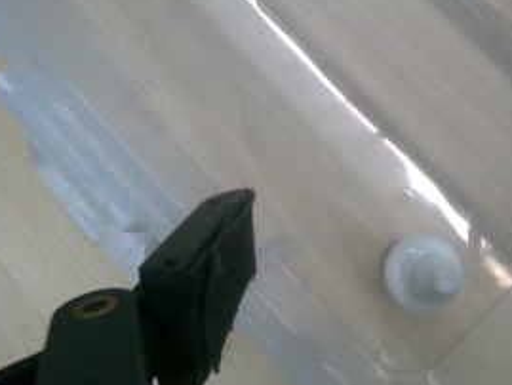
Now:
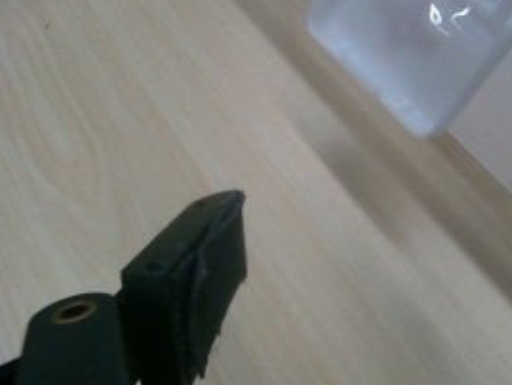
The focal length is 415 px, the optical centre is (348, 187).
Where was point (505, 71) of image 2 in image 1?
[284, 122]
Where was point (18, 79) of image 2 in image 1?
out of view
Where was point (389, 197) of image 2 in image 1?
hidden
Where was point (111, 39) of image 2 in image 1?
out of view
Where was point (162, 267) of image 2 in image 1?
on the gripper
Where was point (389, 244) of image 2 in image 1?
hidden
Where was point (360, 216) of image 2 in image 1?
hidden
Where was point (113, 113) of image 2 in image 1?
out of view
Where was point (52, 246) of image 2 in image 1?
out of view
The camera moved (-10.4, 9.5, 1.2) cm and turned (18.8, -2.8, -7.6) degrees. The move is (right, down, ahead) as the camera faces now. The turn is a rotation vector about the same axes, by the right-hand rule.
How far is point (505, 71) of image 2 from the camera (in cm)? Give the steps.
Same point in image 1: (284, 122)
Lens distortion: small
With the camera's turn undone = (284, 122) rotated by (-18.8, 2.8, 7.6) degrees = (305, 252)
Disparity in x = 305 - 505 = -200 px
Pixels from centre = 305 - 348 = -43 px
Depth = (focal length · move right - pixels from centre · move ahead) / disparity = (415 · (-10.4) - (-43) · 1.2) / (-200) = (-4316 - (-51.6)) / (-200) = -4264.4 / (-200) = 21.3 cm
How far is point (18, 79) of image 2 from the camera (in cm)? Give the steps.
Same point in image 1: out of view, so can't triangulate
Depth ≈ 21.1 cm
